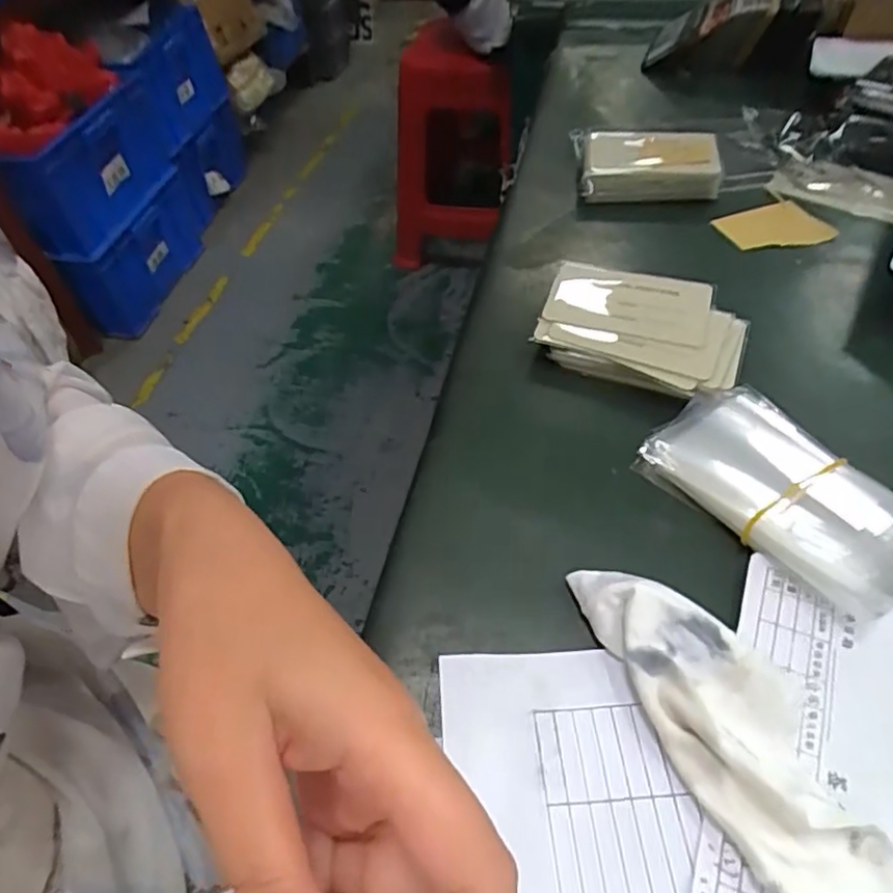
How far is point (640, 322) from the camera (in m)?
0.34
